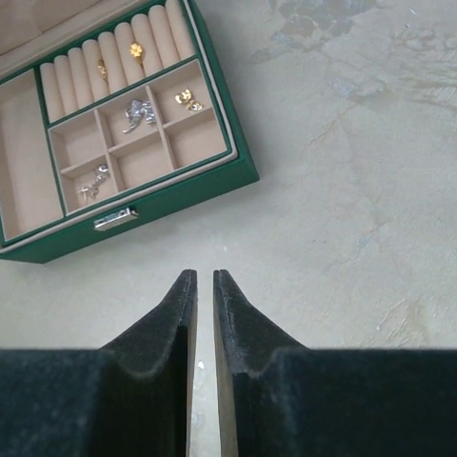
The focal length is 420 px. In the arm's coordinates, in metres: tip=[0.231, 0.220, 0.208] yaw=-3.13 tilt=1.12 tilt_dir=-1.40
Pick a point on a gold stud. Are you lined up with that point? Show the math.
Gold stud: pixel (183, 97)
Where the gripper would land if lowered straight down: (282, 300)
Error right in the image ≈ -0.067 m
Error up in the image ≈ 0.162 m
Image right, in the arm's axes = (cos(yaw), sin(yaw)) = (cos(-3.13), sin(-3.13)) = (-1.000, -0.012)
Image up, in the arm's axes = (-sin(yaw), cos(yaw)) = (0.012, -1.000)
Move = error right × image right + error up × image up = -0.067 × (-1.000, -0.012) + 0.162 × (0.012, -1.000) = (0.069, -0.161) m
Goal = tip + move = (0.231, 0.220) + (0.069, -0.161) = (0.300, 0.059) m
Length of the move = √(0.069² + (-0.161)²) = 0.175 m
Lined up (within 0.02 m)? 0.175 ≥ 0.02, so no
